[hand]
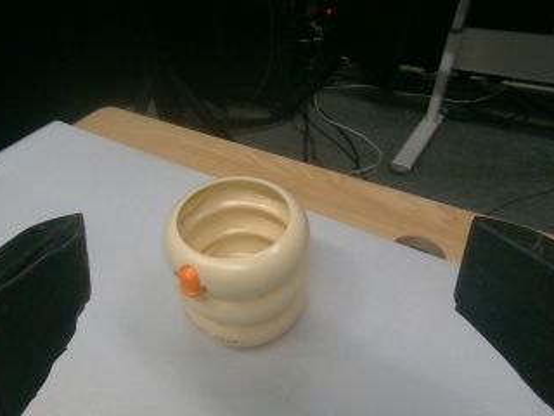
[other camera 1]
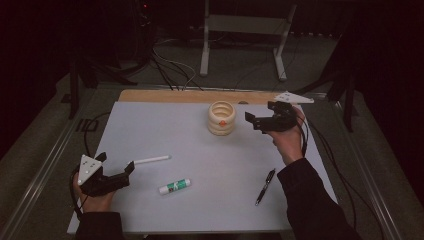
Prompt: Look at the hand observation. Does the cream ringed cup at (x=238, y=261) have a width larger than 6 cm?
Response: yes

